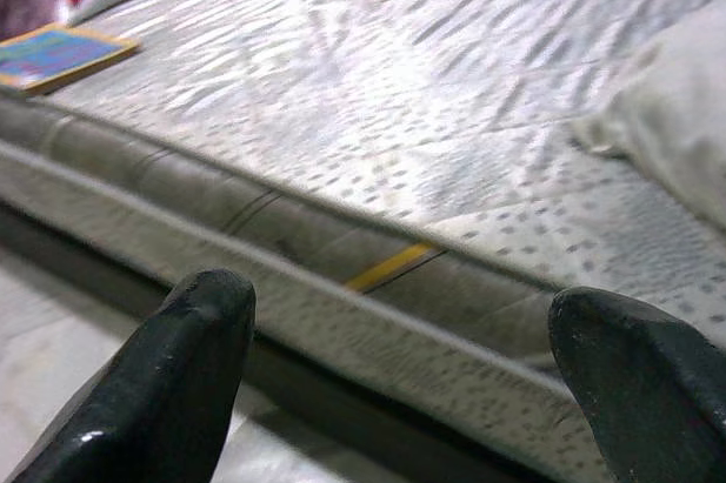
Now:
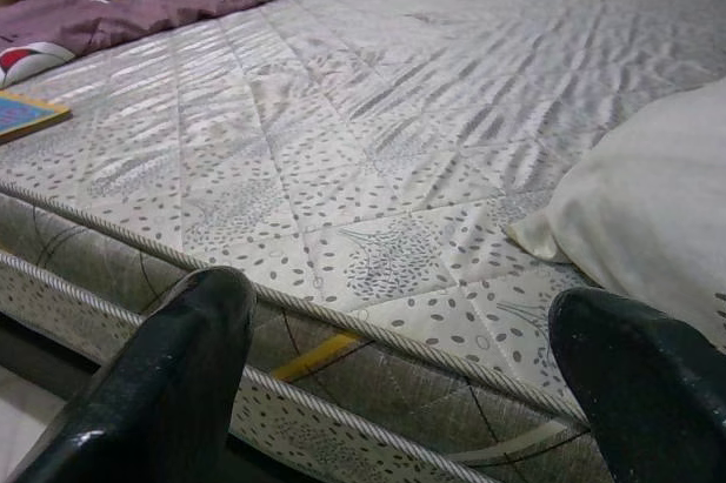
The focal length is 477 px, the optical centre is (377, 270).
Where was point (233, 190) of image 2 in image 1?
[301, 116]
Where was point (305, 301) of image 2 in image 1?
[377, 216]
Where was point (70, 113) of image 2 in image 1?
[138, 47]
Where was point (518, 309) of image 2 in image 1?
[588, 224]
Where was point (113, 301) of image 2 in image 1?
[195, 221]
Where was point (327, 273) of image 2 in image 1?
[398, 191]
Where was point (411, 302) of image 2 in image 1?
[481, 217]
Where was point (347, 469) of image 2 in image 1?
[413, 379]
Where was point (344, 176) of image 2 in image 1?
[409, 101]
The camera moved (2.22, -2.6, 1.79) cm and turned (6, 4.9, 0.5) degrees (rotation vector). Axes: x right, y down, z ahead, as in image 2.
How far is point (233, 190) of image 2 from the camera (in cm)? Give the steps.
In image 1: (301, 116)
Lens distortion: small
Corrected for the turn = (301, 116) rotated by (-6, -4.9, -0.5) degrees = (260, 168)
Shift in x = 260 − 233 = 27 px
Pixels from centre = 260 − 377 = -117 px
Depth = (focal length × move right − pixels from centre × move ahead) / shift = (477 × 2.22 − (-117) × 1.79) / 27 = (1058.94 − (-209.43)) / 27 = 1268.37 / 27 = 47.0 cm
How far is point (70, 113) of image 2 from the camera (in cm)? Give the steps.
In image 1: (138, 47)
Lens distortion: small
Corrected for the turn = (138, 47) rotated by (-6, -4.9, -0.5) degrees = (95, 99)
Shift in x = 95 − 70 = 25 px
Pixels from centre = 95 − 377 = -282 px
Depth = (focal length × move right − pixels from centre × move ahead) / shift = (477 × 2.22 − (-282) × 1.79) / 25 = (1058.94 − (-504.78)) / 25 = 1563.72 / 25 = 62.5 cm
